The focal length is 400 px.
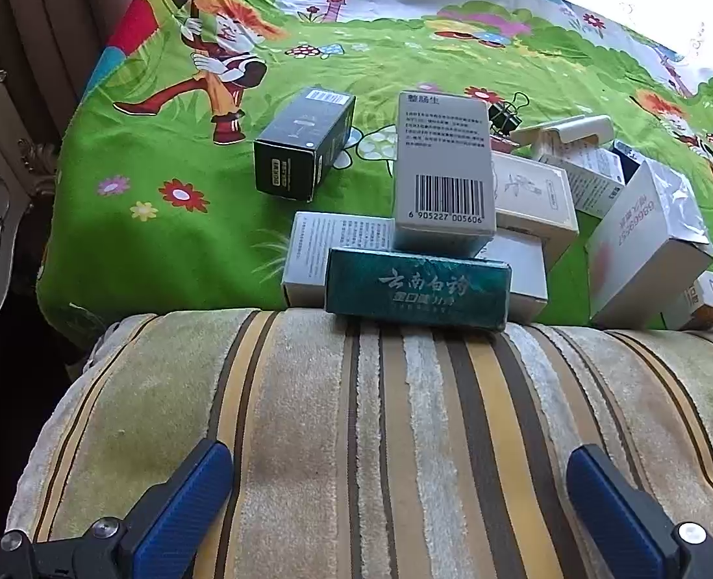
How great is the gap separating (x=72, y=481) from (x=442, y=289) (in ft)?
0.504

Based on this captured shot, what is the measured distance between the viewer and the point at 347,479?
0.102 meters

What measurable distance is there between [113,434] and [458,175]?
0.162m

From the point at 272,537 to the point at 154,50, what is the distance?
39.3 centimetres

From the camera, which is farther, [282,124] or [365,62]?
[365,62]

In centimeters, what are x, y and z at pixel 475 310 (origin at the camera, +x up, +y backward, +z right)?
(-0.8, -14.8, 4.5)

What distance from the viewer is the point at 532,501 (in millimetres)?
92

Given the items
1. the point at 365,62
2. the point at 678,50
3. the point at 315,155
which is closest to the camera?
the point at 315,155

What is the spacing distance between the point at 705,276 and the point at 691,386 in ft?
0.367

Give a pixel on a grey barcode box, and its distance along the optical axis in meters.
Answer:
(447, 171), 0.153 meters

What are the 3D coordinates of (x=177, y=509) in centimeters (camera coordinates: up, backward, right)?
(-5.0, -7.7, -4.4)

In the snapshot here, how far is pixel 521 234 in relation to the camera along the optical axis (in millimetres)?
199

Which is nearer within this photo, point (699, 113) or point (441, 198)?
point (441, 198)

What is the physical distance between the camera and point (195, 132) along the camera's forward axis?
0.946ft

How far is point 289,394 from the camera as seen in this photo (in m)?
0.127

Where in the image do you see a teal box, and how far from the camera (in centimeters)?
(417, 287), 14.8 centimeters

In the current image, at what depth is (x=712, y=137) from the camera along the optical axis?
40.8 cm

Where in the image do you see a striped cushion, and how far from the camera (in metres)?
(394, 495), 0.097 metres

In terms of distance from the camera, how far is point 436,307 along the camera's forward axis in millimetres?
149

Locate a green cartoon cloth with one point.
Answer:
[160,242]

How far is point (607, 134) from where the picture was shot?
0.258 metres

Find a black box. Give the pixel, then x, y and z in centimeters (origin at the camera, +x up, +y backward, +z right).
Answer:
[302,145], at (8.2, -21.7, -3.2)
